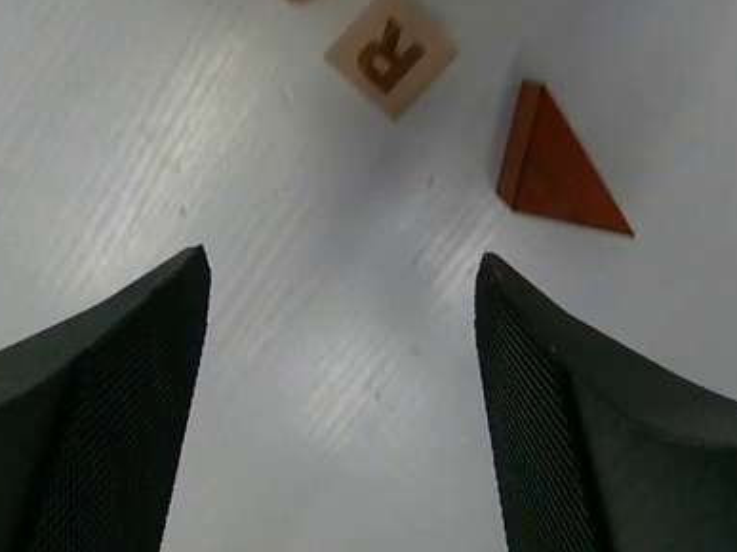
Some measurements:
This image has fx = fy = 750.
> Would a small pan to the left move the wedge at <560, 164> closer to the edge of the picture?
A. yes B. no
A
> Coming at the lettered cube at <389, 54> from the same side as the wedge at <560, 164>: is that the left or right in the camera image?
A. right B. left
A
